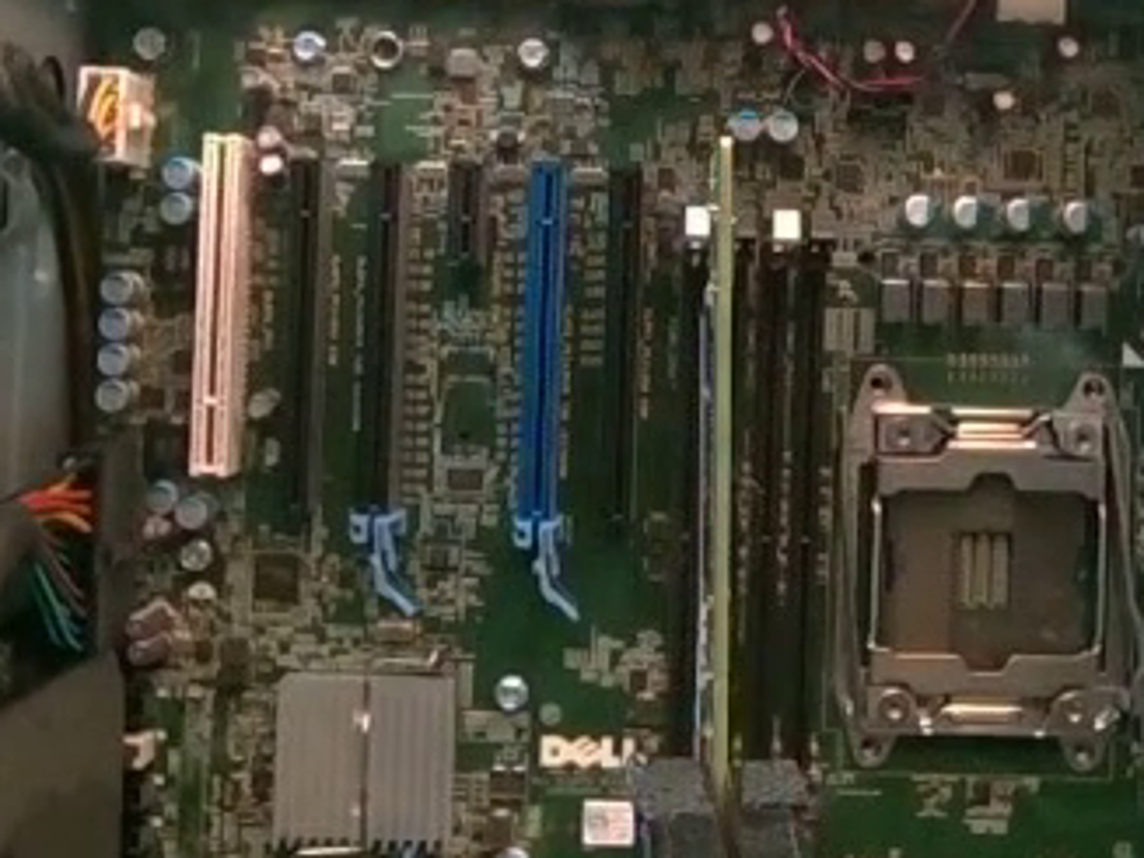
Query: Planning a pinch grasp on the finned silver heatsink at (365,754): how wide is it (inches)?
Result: 1.8 in
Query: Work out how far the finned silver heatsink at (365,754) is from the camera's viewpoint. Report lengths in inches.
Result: 13.7 in
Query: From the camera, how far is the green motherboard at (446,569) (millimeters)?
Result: 356 mm
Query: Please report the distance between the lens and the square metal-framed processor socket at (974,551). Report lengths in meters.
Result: 0.356 m
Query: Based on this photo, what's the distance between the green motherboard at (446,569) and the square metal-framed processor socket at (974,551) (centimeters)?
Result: 13.7 cm
